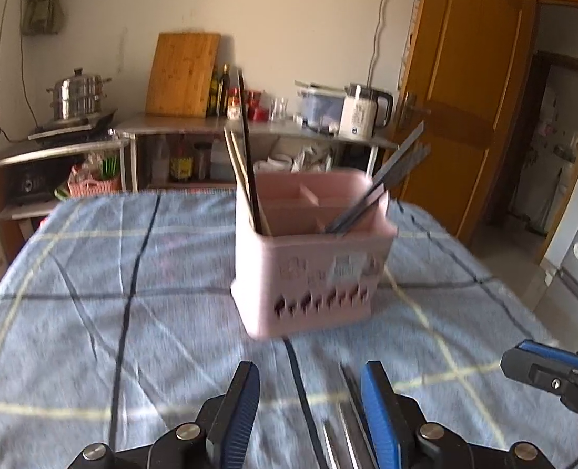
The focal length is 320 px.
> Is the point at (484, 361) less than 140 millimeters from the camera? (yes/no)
no
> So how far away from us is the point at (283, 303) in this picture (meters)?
The point at (283, 303) sits about 0.301 meters away.
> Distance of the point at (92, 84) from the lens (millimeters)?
I'd estimate 1097 millimeters.
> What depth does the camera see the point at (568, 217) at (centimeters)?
Its depth is about 200.6 centimeters.
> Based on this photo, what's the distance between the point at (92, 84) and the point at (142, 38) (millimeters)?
395 millimeters
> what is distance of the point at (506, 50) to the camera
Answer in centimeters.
Roughly 126.3 centimeters.
